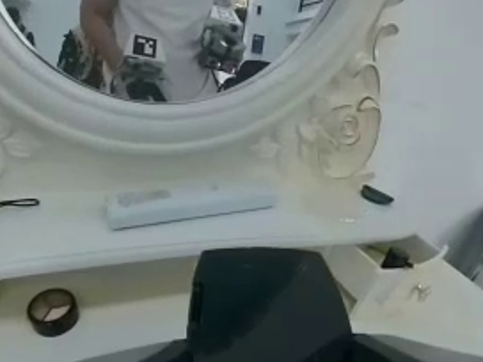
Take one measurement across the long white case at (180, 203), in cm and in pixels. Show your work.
True span ≈ 18.2 cm
Opposite edges: (104, 213), (274, 192)
Apparent span = √((274 - 104)² + (213 - 192)²) = 171 px
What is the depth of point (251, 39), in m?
0.30
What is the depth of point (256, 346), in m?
0.08
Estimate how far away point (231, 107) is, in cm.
28.8
